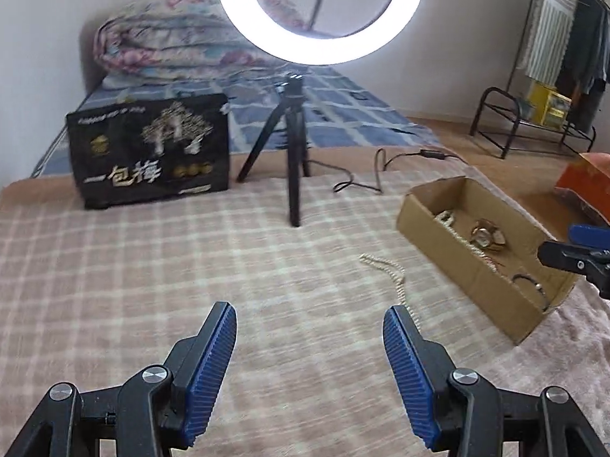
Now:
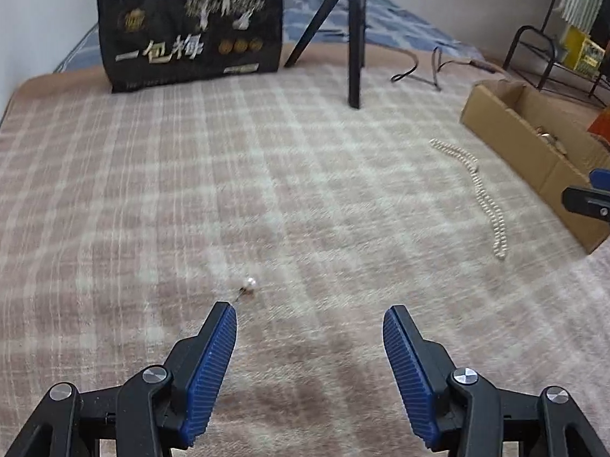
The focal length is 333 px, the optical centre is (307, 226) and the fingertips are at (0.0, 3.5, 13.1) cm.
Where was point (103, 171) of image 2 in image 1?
[79, 293]
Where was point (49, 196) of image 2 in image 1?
[37, 310]
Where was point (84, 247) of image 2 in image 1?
[68, 361]
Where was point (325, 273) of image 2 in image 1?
[249, 390]
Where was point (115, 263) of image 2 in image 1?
[92, 375]
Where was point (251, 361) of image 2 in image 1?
[212, 453]
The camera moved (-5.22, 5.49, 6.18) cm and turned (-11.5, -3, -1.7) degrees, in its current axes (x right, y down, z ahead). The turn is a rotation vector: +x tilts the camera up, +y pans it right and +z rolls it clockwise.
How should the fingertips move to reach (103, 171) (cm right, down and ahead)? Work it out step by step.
Match in image 1: (79, 293)
Lens distortion: too large to triangulate
Depth ≈ 26.3 cm
Right of the camera ≈ -18.9 cm
Down from the camera ≈ -5.1 cm
Offset = (right, down, depth) − fingertips = (-18.9, -5.1, 26.3) − (0.0, 3.5, 13.1) = (-18.9, -8.6, 13.2) cm
Between the fingers? no
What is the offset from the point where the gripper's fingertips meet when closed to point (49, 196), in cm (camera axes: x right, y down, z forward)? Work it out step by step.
Match in image 1: (37, 310)
Lens distortion: too large to triangulate
Depth ≈ 23.5 cm
Right of the camera ≈ -23.4 cm
Down from the camera ≈ -2.8 cm
Offset = (right, down, depth) − fingertips = (-23.4, -2.8, 23.5) − (0.0, 3.5, 13.1) = (-23.4, -6.3, 10.4) cm
Between the fingers? no
